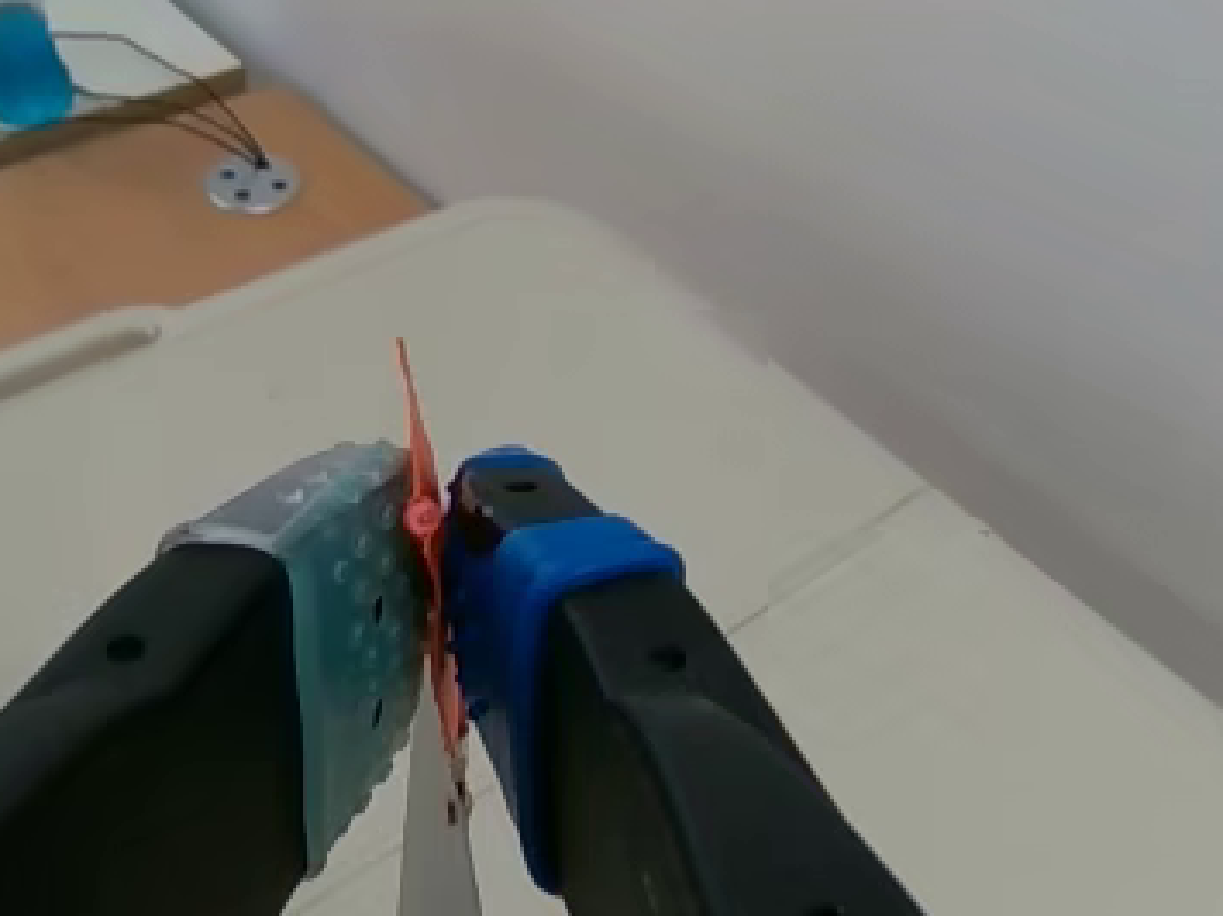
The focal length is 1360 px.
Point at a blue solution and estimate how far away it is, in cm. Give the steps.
Pixel: (22, 70)
Endpoints: (23, 6), (29, 127)
Size in pixels = sqrt((29 - 23)**2 + (127 - 6)**2) = 121 px
Actual size ~ 9.0 cm
Depth = focal length * actual size / size in pixels = 1360 * 9.0 / 121 = 101.2 cm
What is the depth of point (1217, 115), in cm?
54.9
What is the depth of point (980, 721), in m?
0.493
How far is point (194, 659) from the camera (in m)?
0.089
